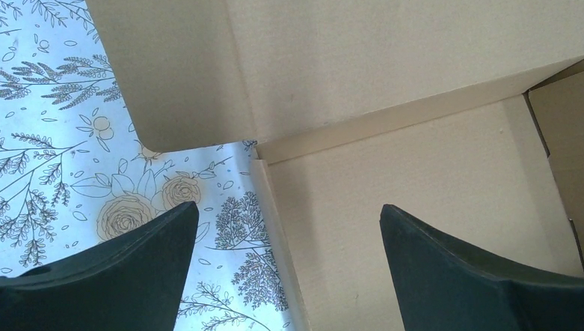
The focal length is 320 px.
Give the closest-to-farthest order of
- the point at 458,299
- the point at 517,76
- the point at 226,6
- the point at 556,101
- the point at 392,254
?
the point at 458,299
the point at 392,254
the point at 226,6
the point at 517,76
the point at 556,101

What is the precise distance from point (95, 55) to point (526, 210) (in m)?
0.365

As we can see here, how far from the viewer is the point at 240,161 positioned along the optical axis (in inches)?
9.42

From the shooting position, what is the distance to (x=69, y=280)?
0.213 ft

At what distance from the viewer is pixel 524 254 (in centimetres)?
26.8

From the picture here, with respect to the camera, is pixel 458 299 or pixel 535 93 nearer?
pixel 458 299

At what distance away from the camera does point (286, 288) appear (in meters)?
0.220

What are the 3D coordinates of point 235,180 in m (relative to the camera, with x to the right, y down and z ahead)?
(-0.042, 0.011, 0.238)

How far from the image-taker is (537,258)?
10.62 inches

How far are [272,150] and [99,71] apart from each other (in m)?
0.141

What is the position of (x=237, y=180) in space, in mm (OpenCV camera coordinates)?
(-40, 11, 238)

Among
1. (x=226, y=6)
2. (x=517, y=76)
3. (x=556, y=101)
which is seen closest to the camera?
(x=226, y=6)

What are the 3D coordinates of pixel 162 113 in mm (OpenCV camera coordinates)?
(-60, -24, 149)

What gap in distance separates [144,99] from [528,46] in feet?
0.782

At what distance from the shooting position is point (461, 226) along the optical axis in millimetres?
261

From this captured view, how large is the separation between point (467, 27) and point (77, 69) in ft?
0.859

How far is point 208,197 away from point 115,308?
154 mm

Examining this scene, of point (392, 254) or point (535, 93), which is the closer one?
point (392, 254)

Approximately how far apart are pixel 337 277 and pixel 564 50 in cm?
22.7

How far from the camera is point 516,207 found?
271mm

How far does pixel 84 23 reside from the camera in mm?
232

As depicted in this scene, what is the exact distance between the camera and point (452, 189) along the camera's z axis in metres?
0.263

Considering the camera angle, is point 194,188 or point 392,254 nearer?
point 392,254
